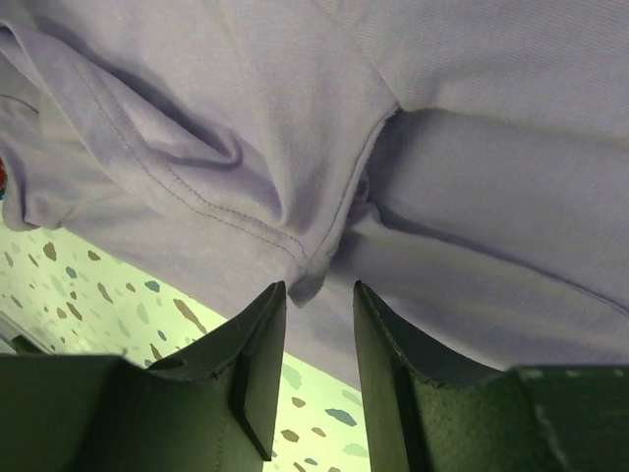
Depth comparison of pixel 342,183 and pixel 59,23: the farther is pixel 59,23.
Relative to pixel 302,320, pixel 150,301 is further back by 3 inches.
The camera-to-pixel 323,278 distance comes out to 6 inches.
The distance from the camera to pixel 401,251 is 6 inches.
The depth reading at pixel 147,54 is 6 inches.
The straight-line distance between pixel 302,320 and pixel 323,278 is 2 inches.
